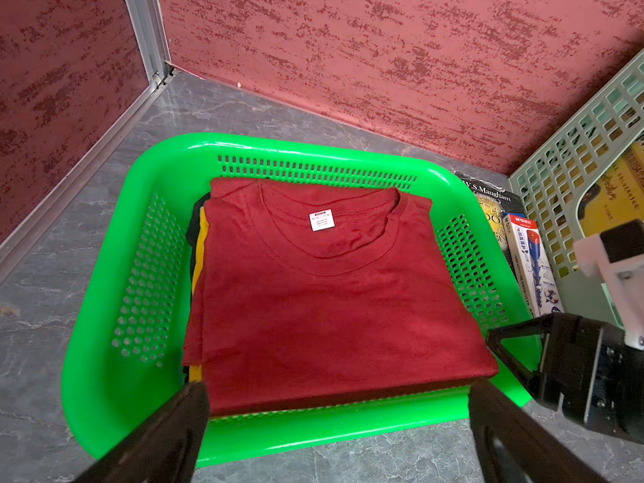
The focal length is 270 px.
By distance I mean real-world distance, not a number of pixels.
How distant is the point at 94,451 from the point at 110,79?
486 millimetres

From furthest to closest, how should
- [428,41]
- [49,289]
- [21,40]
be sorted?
[428,41], [21,40], [49,289]

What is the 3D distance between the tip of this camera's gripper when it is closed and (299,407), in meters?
0.126

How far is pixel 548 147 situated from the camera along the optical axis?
460mm

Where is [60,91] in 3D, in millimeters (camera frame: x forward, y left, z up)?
(361, 330, 178)

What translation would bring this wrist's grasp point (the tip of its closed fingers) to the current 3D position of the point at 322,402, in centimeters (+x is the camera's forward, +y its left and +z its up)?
(11.1, 0.5, -6.5)

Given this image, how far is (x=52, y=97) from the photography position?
35.4cm

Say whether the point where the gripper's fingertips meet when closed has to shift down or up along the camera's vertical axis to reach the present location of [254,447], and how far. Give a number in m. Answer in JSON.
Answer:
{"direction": "down", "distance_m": 0.069}

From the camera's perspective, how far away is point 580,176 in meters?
0.385

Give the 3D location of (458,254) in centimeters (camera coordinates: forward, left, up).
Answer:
(34.0, -17.7, -1.6)

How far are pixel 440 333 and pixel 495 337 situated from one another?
0.052 meters

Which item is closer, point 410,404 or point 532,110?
point 410,404

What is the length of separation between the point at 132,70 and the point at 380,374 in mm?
583

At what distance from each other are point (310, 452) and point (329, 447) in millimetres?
18

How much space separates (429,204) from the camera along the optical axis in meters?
0.361

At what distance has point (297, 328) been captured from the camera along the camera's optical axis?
0.787 feet

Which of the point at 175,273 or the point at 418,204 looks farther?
the point at 418,204

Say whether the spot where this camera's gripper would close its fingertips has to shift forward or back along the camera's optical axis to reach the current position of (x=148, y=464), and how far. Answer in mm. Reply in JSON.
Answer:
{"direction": "back", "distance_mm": 25}

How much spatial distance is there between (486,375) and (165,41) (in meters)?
0.666

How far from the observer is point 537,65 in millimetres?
414

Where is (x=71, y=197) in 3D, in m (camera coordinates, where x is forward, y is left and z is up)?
(0.335, 0.294, 0.048)

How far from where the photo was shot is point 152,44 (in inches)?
18.58

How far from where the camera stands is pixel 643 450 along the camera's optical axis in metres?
0.314

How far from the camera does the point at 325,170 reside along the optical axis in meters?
0.333

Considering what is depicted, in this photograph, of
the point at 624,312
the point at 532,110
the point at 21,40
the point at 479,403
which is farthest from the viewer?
the point at 532,110

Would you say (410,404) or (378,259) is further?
(378,259)

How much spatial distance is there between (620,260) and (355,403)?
227 mm
